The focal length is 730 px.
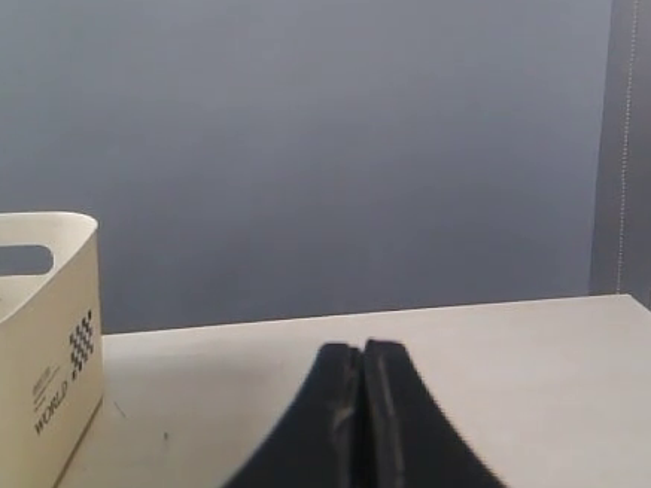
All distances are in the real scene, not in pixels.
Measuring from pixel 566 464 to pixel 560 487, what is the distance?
24 mm

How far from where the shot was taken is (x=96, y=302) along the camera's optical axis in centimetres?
56.4

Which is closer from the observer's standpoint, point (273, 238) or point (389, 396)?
point (389, 396)

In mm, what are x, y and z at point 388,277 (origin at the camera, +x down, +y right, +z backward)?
(48, 90, -1051)

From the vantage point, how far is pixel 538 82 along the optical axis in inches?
38.60

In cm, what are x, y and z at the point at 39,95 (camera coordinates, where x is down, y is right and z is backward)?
(-18.4, -35.3, -92.6)

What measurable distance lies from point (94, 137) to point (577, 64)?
0.65 metres

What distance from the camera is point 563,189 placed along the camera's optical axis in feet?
3.40

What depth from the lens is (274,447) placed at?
0.282ft

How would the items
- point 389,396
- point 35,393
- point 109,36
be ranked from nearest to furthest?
point 389,396
point 35,393
point 109,36

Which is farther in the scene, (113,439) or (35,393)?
(113,439)

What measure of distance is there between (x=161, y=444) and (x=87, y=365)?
7.8cm

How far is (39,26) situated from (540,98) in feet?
2.13

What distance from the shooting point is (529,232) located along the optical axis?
1.05 meters

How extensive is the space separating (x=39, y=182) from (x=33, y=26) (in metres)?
0.20

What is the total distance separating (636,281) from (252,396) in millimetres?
821

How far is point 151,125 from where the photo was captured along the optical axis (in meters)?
0.95

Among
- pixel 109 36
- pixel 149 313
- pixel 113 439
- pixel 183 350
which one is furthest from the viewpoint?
pixel 149 313

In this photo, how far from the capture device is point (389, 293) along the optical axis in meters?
1.06

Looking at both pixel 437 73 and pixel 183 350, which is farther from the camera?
pixel 437 73

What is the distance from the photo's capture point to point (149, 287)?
1026 millimetres

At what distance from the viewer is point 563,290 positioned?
3.566 ft

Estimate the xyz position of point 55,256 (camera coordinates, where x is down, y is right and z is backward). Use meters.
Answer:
(0.009, -0.212, -0.598)
